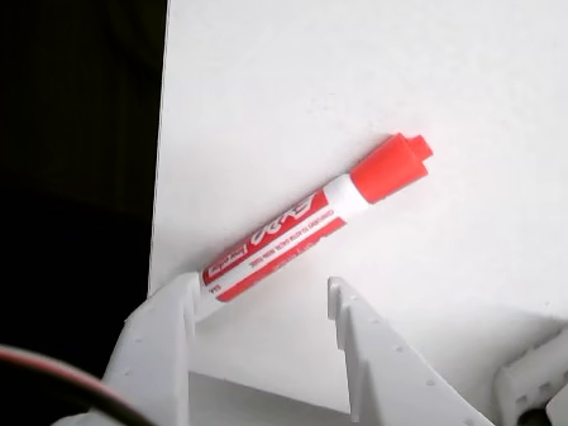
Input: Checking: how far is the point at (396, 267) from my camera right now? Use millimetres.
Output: 194 mm
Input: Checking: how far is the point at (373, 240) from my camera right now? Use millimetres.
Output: 191 mm
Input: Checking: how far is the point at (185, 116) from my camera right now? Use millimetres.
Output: 186 mm
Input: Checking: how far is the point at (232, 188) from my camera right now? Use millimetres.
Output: 193 mm
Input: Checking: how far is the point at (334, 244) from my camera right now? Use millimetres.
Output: 195 mm
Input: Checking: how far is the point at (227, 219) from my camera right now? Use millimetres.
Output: 198 mm
